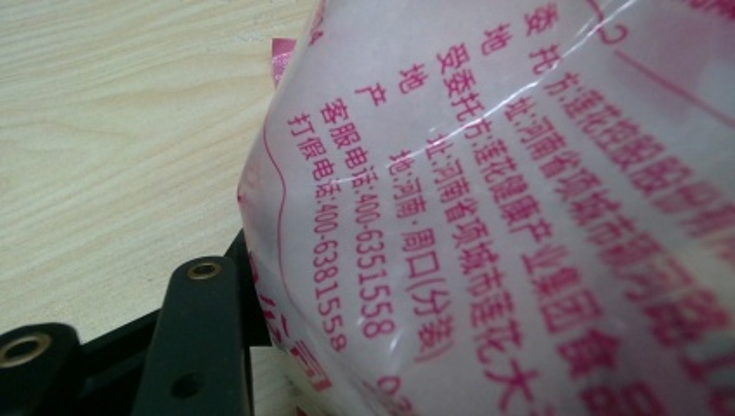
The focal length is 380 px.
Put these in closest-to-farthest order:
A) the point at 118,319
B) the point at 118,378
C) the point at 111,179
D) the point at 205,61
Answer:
the point at 118,378 → the point at 118,319 → the point at 111,179 → the point at 205,61

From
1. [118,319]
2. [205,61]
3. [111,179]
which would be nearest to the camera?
[118,319]

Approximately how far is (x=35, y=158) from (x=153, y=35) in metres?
0.07

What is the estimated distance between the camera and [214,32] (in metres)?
0.16

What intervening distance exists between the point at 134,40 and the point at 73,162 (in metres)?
0.06

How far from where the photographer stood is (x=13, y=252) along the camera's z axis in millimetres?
111

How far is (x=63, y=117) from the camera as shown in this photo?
136mm

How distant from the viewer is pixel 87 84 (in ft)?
0.47

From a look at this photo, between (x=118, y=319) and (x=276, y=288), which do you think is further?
(x=118, y=319)

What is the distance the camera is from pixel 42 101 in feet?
0.46

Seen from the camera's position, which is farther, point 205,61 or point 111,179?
point 205,61

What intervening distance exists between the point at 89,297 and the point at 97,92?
0.08m

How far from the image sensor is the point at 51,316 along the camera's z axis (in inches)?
4.02

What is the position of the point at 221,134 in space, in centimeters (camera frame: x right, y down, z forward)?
(-5.1, -2.6, 13.2)

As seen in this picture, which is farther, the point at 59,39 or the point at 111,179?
the point at 59,39

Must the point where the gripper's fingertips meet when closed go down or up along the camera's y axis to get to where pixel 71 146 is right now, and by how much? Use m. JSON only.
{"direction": "up", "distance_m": 0.023}

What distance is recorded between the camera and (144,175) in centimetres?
12.4

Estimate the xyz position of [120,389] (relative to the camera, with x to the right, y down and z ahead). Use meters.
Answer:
(-0.042, 0.030, 0.063)

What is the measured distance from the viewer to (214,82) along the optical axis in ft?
0.47

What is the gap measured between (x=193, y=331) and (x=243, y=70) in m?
0.12

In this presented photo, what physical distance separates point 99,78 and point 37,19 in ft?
0.17

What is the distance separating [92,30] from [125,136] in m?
0.07

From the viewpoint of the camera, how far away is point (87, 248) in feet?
0.37

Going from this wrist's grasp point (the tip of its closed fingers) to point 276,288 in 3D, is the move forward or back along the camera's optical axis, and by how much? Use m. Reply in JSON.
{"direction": "back", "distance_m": 0.031}

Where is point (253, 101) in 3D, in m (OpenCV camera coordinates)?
(-0.042, -0.040, 0.139)

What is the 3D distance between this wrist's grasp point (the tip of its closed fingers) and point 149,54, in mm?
124

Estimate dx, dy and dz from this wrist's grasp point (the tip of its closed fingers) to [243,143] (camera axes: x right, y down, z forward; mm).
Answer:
(-53, -25, 18)
